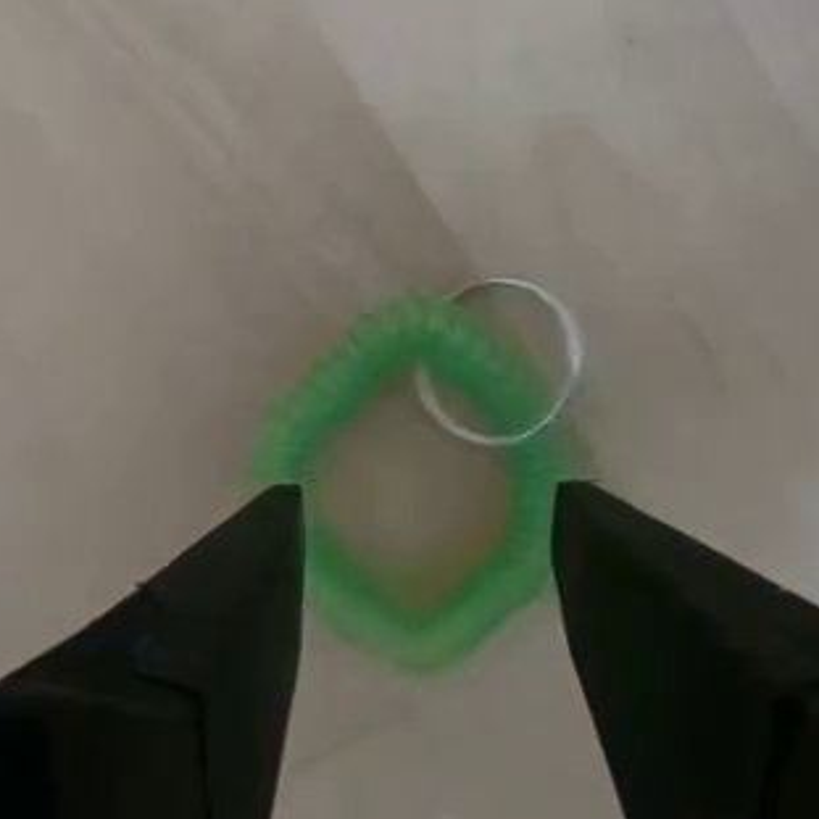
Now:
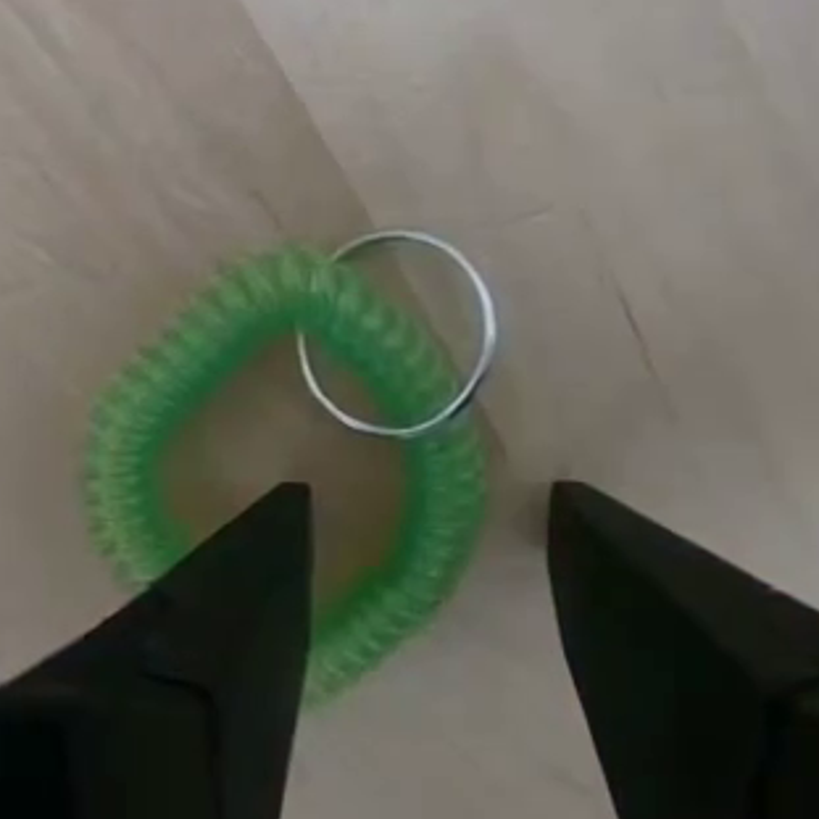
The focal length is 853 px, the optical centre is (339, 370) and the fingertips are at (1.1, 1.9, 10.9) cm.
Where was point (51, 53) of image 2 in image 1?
[218, 146]
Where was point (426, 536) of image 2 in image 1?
[526, 529]
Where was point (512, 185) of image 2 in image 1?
[590, 237]
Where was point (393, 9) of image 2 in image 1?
[486, 98]
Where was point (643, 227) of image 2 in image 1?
[703, 266]
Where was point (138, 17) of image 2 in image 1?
[282, 114]
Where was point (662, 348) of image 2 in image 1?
[728, 366]
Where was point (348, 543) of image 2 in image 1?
[465, 534]
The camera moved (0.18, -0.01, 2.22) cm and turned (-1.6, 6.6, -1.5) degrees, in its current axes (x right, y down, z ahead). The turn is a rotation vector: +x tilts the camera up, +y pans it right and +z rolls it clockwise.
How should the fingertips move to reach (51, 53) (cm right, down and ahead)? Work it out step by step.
Match in image 1: (218, 146)
Lens distortion: small
Without the rotation = (218, 146) rotated by (1.6, -6.6, 1.5) degrees = (121, 110)
Disparity in x = 121 - 51 = 70 px
Pixels from centre = 121 - 339 = -218 px
Depth = (focal length * move right - pixels from centre * move ahead) / disparity = (853 * 0.18 - (-218) * 2.22) / 70 = (153.54 - (-483.96)) / 70 = 637.5 / 70 = 9.1 cm
Right of the camera = (x - centre x) * depth / focal length = (51 - 339) * 9.1 / 853 = -3.1 cm
Down from the camera = (y - centre y) * depth / focal length = (53 - 370) * 9.1 / 853 = -3.4 cm
From the fingertips = (right, down, depth) - fingertips = (-3.1, -3.4, 9.1) - (1.1, 1.9, 10.9) = (-4.2, -5.3, -1.8) cm
Would the fingertips close on that exact spot? no
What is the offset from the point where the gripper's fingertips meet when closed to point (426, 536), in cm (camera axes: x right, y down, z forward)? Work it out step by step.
Match in image 1: (526, 529)
Lens distortion: small
Without the rotation = (526, 529) rotated by (1.6, -6.6, 1.5) degrees = (421, 505)
Disparity in y = 505 - 536 = -31 px
Pixels from centre = 505 - 370 = 135 px
Depth = (focal length * move down - pixels from centre * move ahead) / disparity = (853 * (-0.01) - 135 * 2.22) / (-31) = (-8.53 - 299.7) / (-31) = -308.23 / (-31) = 9.9 cm
Right of the camera = (x - centre x) * depth / focal length = (426 - 339) * 9.9 / 853 = 1.0 cm
Down from the camera = (y - centre y) * depth / focal length = (536 - 370) * 9.9 / 853 = 1.9 cm
From the fingertips = (right, down, depth) - fingertips = (1.0, 1.9, 9.9) - (1.1, 1.9, 10.9) = (-0.1, 0.0, -1.0) cm
Would the fingertips close on that exact spot? yes
